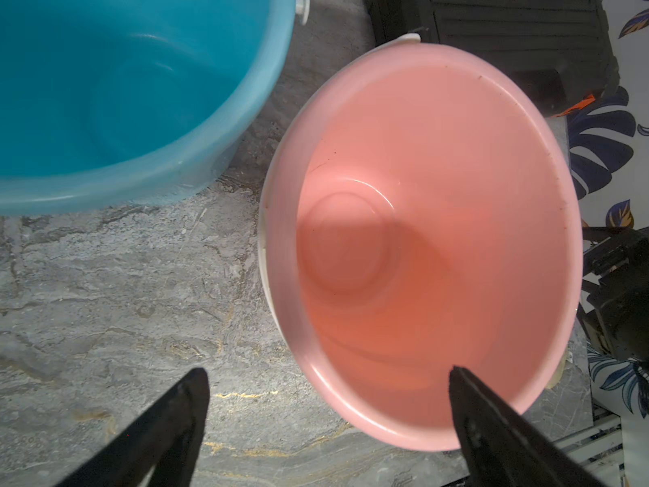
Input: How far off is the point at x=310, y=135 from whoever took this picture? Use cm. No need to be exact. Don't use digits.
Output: thirteen centimetres
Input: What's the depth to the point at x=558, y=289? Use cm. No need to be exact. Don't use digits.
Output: eighteen centimetres
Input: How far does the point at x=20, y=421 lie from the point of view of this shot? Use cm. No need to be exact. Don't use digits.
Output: twenty-four centimetres
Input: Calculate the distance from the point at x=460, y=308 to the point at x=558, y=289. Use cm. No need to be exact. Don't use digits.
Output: seven centimetres
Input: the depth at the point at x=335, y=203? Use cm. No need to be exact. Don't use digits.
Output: twenty-eight centimetres
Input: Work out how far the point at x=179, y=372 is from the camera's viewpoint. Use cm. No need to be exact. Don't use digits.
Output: twenty-seven centimetres
